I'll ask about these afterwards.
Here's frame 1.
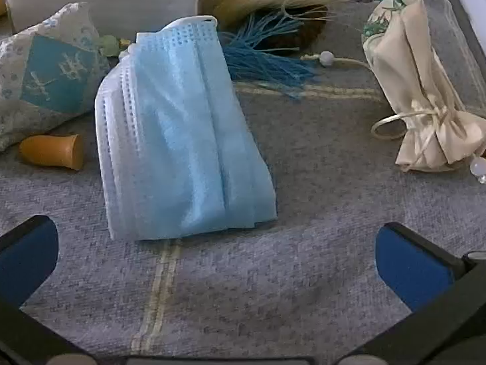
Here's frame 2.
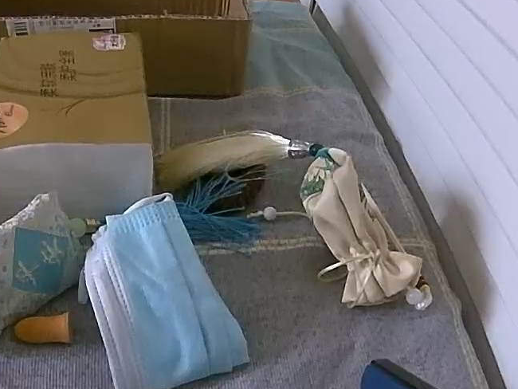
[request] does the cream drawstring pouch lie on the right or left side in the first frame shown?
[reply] right
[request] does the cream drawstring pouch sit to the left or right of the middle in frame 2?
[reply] right
